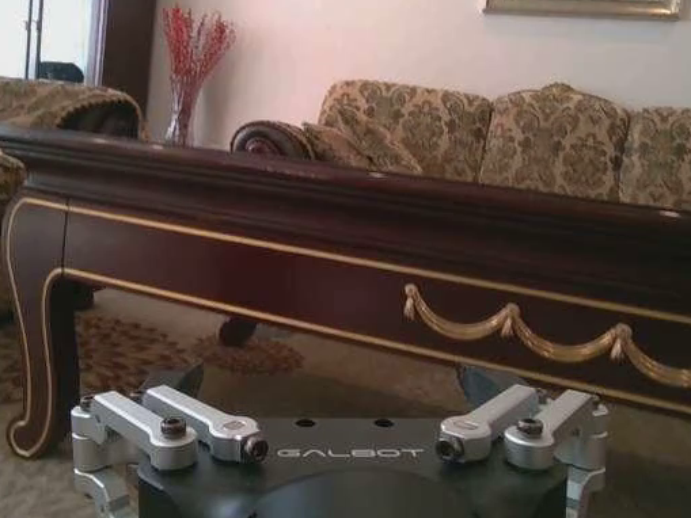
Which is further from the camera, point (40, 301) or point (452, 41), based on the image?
point (452, 41)

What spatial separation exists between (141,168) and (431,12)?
2.204 m

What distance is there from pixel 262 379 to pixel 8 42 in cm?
258.6

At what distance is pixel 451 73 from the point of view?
2.487 m

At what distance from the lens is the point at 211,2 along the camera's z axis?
8.959 feet

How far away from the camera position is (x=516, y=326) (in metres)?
0.579

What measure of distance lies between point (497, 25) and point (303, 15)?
36.73 inches

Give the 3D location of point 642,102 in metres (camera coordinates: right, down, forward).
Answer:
(1.254, -0.666, 2.315)

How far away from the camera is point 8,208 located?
73.5 centimetres

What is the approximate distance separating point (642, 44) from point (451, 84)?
0.788 metres

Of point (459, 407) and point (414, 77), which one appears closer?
point (459, 407)

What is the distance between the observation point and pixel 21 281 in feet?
2.438

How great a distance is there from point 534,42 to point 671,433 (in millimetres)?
1749

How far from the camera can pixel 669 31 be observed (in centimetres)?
226.3

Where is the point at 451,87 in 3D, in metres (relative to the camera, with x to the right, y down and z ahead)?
(0.488, -0.801, 2.493)

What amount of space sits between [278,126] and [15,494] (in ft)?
4.494

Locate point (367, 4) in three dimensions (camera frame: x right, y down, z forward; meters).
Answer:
(0.102, -1.229, 2.541)

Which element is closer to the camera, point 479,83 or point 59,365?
point 59,365

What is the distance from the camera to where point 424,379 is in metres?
1.408

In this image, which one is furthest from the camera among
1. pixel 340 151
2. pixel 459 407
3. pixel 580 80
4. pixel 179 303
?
pixel 580 80

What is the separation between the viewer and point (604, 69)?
2.336 m

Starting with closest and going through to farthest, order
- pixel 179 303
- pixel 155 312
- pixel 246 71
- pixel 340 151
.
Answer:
pixel 179 303, pixel 155 312, pixel 340 151, pixel 246 71

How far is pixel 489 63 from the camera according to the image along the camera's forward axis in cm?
244.3
